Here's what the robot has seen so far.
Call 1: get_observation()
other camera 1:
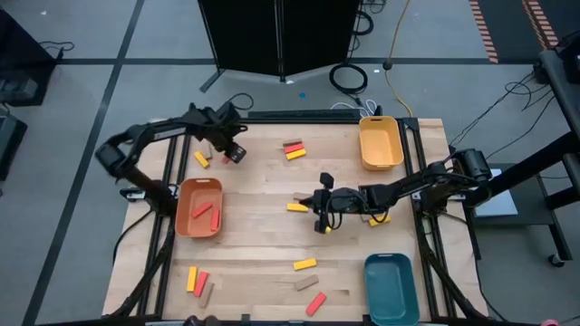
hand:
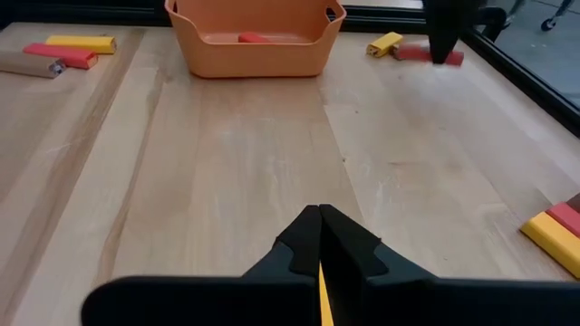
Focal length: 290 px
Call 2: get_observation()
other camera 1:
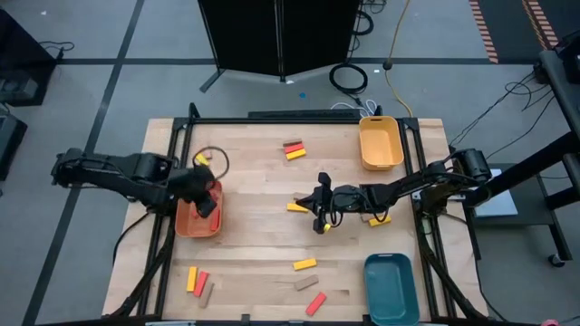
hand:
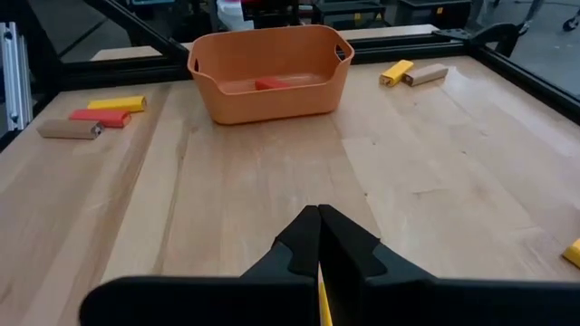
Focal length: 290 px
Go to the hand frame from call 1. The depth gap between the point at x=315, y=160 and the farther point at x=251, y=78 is 9 cm.
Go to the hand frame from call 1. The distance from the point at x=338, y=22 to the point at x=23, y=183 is 34 cm.
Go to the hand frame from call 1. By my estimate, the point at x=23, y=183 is 24 cm from the camera.
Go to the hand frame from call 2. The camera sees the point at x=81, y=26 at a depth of 325 cm.
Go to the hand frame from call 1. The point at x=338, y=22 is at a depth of 33 cm.
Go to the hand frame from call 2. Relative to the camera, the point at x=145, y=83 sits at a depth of 49 cm.
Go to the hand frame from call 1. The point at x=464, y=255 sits 23 cm from the camera.
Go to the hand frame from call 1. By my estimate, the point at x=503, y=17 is 52 cm from the camera.
